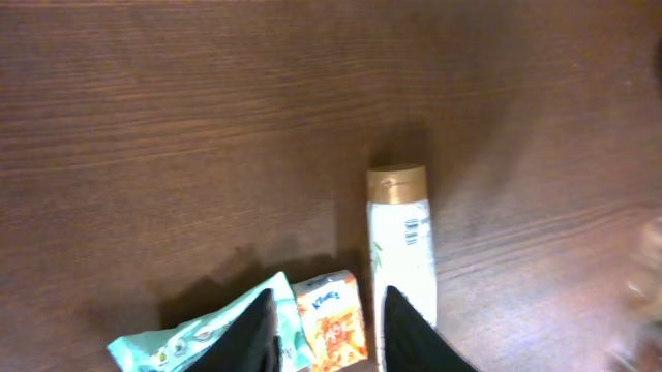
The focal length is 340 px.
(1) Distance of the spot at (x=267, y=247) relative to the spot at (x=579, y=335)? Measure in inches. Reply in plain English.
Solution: The spot at (x=579, y=335) and the spot at (x=267, y=247) sit about 16.0 in from each other.
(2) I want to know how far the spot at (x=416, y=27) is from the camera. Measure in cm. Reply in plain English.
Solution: From the lens, the spot at (x=416, y=27) is about 30.6 cm away.
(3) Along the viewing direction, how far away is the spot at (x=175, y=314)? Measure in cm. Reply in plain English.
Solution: In camera coordinates, the spot at (x=175, y=314) has a depth of 25.1 cm.
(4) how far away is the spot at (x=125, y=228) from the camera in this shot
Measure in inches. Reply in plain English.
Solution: The spot at (x=125, y=228) sits 9.3 in from the camera.
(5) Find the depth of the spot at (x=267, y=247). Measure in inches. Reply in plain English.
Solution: The camera is separated from the spot at (x=267, y=247) by 10.7 in.
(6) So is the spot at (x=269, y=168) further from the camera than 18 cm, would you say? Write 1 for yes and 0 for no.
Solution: 1
